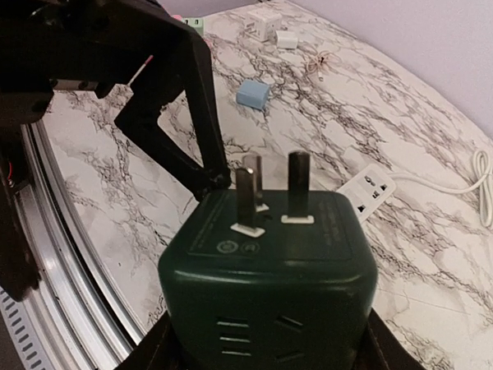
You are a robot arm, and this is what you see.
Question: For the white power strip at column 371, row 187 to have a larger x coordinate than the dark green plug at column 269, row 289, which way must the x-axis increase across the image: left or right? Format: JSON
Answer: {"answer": "right"}

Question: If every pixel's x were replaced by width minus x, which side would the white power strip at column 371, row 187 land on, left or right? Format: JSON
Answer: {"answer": "left"}

